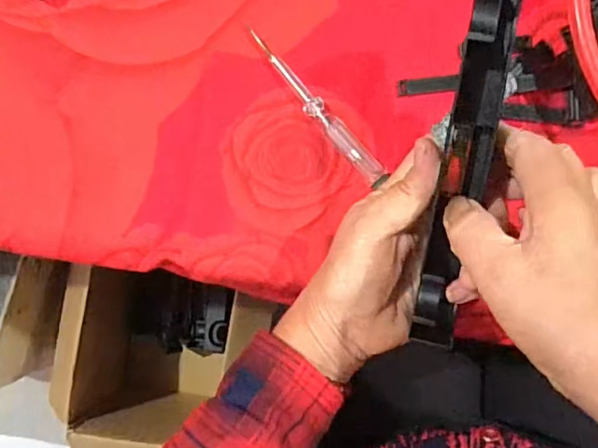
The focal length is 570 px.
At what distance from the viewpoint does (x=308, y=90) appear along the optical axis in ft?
1.18

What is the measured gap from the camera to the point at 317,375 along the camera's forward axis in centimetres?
31.3

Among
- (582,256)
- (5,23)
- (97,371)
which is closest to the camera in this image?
(582,256)

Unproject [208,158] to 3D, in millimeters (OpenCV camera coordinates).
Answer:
(-58, -42, 367)

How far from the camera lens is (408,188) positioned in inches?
11.84

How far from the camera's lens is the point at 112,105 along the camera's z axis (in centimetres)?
37.6

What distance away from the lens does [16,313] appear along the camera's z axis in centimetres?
73.5

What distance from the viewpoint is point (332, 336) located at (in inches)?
12.48

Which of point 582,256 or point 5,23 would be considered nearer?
point 582,256

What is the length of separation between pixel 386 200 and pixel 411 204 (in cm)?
1.5

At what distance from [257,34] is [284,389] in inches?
8.64

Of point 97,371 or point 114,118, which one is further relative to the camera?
point 97,371

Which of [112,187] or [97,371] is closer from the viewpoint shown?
[112,187]

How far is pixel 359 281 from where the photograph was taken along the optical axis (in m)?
0.30

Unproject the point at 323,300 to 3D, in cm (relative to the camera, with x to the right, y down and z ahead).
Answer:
(1.4, 4.3, 31.5)

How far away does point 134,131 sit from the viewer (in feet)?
1.23

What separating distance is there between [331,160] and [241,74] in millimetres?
80

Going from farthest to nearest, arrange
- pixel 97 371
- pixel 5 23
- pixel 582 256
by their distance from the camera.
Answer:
pixel 97 371 > pixel 5 23 > pixel 582 256

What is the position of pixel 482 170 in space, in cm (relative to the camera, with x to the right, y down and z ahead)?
(10.0, -2.9, 30.1)

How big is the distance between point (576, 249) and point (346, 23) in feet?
0.70

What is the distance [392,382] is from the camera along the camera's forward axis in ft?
1.42

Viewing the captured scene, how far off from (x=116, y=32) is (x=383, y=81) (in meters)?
0.18

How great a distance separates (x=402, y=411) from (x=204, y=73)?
28.3 cm
